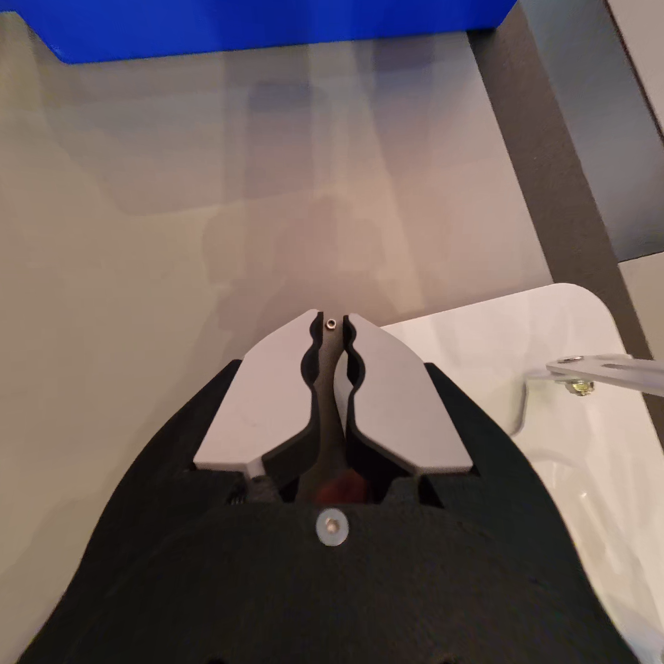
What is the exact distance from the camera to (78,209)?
140 mm

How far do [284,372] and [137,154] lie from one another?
0.490 ft

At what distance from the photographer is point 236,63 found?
0.528 feet

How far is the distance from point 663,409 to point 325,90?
274 millimetres

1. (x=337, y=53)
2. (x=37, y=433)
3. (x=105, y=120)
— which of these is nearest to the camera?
(x=37, y=433)

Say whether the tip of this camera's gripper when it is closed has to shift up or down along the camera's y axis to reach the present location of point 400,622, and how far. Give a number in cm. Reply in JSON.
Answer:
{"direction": "down", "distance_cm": 5.0}

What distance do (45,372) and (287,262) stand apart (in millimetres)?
124

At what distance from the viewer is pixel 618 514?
0.145 meters

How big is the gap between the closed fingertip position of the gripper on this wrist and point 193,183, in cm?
10.4

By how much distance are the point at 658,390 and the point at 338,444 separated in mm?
116

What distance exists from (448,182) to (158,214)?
16.4 cm

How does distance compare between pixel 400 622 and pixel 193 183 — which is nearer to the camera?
pixel 400 622

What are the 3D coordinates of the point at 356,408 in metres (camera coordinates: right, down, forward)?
(0.007, 0.022, 0.078)

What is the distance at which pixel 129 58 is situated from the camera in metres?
0.153

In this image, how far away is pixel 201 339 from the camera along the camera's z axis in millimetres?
139

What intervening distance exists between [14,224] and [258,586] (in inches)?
7.63

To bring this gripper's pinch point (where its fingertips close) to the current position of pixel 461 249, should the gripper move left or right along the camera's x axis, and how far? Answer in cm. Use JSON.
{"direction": "right", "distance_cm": 7.5}

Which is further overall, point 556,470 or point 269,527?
point 556,470

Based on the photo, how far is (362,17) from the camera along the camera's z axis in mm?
159

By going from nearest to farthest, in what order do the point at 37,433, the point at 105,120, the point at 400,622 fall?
the point at 400,622
the point at 37,433
the point at 105,120

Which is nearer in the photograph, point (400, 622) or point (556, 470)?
point (400, 622)

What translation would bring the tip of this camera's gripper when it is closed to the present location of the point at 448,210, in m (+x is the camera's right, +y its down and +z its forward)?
(0.068, -0.064, 0.020)

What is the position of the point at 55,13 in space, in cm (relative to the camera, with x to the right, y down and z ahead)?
(-12.6, -14.5, 12.7)

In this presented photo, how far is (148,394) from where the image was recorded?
13.3 cm

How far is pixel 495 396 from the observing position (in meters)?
0.149

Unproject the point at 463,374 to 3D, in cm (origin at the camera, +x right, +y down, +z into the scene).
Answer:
(7.0, 2.3, 14.9)

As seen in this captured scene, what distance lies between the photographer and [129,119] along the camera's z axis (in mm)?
149
